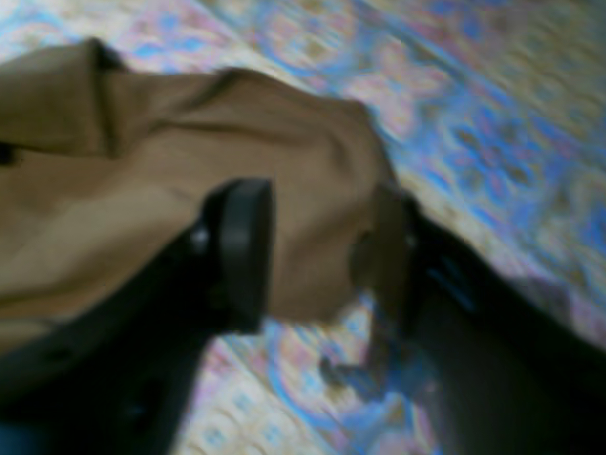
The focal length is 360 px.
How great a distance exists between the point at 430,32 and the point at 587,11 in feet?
0.39

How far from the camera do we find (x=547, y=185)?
242 millimetres

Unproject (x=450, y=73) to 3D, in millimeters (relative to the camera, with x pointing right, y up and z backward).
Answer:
(111, 115, -267)

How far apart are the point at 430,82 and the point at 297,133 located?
10.7 centimetres

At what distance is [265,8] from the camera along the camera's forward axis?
0.30m

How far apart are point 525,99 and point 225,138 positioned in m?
0.22

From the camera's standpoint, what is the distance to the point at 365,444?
225 millimetres

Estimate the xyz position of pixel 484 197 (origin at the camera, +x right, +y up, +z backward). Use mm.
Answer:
(126, 21, -246)

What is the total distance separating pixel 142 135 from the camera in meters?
0.28

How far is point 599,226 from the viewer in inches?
9.16

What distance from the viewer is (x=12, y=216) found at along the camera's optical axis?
286mm

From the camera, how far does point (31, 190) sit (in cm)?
28.9

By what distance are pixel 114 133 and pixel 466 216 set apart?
27.0cm

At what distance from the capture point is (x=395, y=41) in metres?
0.28

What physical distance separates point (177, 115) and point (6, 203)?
0.496 feet

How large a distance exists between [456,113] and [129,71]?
256mm

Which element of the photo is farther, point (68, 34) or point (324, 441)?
point (68, 34)

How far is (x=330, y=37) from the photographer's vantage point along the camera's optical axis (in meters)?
0.28

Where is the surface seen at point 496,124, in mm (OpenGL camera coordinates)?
(139, 74, -255)
